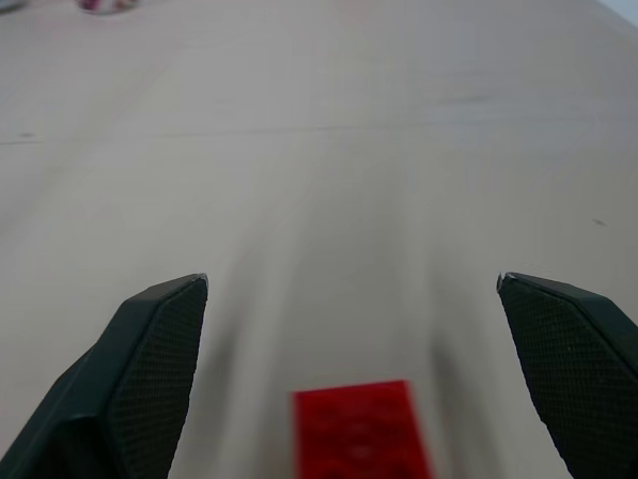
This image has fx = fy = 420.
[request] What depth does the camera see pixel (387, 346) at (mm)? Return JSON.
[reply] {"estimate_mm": 140}
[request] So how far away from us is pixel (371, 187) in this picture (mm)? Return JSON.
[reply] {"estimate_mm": 203}
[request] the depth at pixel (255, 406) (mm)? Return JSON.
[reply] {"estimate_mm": 128}
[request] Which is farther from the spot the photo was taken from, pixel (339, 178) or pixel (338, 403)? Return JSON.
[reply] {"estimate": "pixel (339, 178)"}
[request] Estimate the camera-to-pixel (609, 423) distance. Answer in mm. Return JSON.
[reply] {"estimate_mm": 65}
